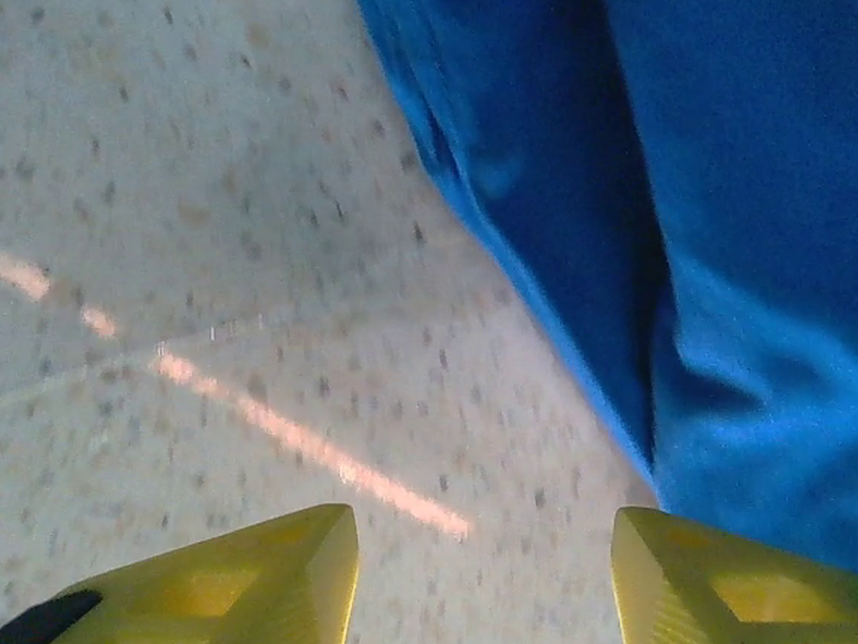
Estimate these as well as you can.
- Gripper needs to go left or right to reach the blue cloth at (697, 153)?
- Right
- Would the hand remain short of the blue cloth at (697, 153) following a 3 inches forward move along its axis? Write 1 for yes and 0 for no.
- 0
